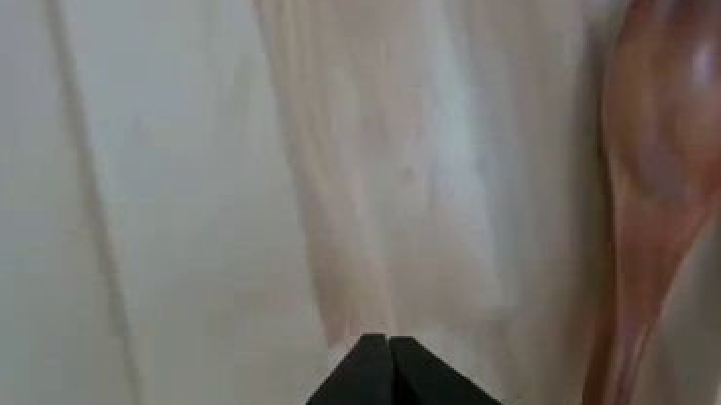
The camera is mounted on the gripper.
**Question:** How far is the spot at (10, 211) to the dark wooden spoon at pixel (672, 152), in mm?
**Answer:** 148

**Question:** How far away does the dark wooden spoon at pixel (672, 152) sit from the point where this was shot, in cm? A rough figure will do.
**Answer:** 15

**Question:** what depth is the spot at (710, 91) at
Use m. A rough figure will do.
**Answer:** 0.15

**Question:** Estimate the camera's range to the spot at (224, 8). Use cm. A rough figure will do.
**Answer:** 15

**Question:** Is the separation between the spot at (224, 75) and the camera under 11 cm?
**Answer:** No

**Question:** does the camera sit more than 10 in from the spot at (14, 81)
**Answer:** No

